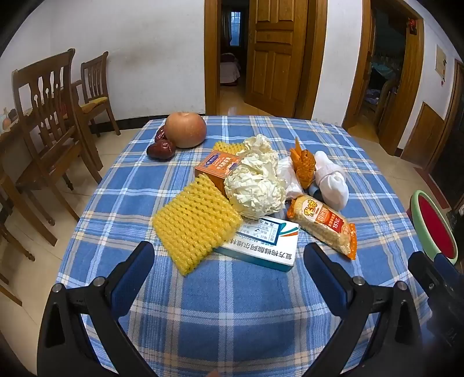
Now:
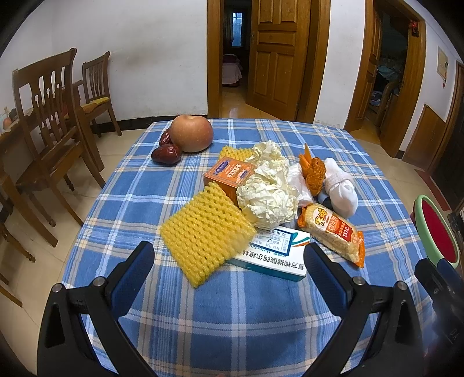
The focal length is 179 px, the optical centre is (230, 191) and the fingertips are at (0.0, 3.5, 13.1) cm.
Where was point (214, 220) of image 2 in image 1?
[203, 210]
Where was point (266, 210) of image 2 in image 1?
[251, 198]
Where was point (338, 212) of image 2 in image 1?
[329, 204]
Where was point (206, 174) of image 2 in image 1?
[197, 167]
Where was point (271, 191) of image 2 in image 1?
[257, 181]
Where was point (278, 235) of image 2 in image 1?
[266, 225]
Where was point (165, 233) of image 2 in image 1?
[157, 223]
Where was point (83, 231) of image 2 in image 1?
[80, 224]
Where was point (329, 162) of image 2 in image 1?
[319, 155]
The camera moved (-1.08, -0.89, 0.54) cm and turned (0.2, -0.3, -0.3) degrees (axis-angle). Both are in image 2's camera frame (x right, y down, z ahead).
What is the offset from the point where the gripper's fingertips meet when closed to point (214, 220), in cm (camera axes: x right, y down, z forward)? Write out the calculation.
Match in image 1: (203, 210)
Lens distortion: too large to triangulate
Depth by eye ≈ 16.2 cm
Right of the camera = (x - centre x) × depth / focal length = (214 - 230) × 16.2 / 179 = -1.4 cm
Down from the camera = (y - centre y) × depth / focal length = (220 - 191) × 16.2 / 179 = 2.6 cm
From the fingertips = (right, down, depth) - fingertips = (-1.4, 2.6, 16.2) - (0.0, 3.5, 13.1) = (-1.4, -0.9, 3.1) cm
Would closing now pinch that exact spot? no
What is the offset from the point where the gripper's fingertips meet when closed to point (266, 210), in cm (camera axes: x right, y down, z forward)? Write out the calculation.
Match in image 1: (251, 198)
Lens distortion: too large to triangulate
Depth by eye ≈ 14.6 cm
Right of the camera = (x - centre x) × depth / focal length = (266 - 230) × 14.6 / 179 = 2.9 cm
Down from the camera = (y - centre y) × depth / focal length = (210 - 191) × 14.6 / 179 = 1.5 cm
From the fingertips = (right, down, depth) - fingertips = (2.9, 1.5, 14.6) - (0.0, 3.5, 13.1) = (2.9, -2.0, 1.5) cm
Would closing now pinch that exact spot? no
